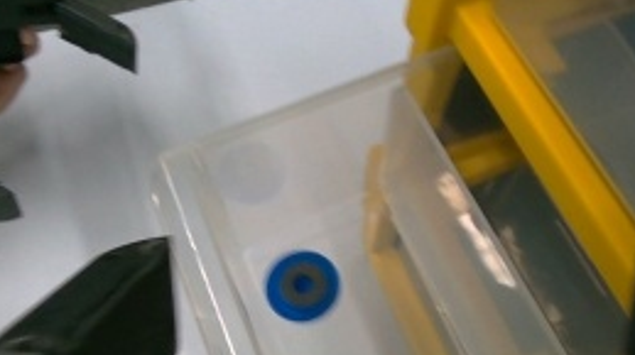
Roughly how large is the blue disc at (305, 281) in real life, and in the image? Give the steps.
True span ≈ 2.8 cm
Endpoints: (275, 312), (327, 260)
Apparent span = sqrt((327 - 275)^2 + (312 - 260)^2) = 74 px
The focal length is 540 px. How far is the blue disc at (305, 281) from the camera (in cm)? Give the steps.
Depth = focal length * true span / apparent span = 540 * 2.8 / 74 = 20.4 cm
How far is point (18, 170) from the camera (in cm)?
35.7
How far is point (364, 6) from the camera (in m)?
0.43
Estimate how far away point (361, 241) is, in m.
0.35
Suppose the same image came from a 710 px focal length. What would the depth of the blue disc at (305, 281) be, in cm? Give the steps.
Depth = focal length * true span / apparent span = 710 * 2.8 / 74 = 26.9 cm
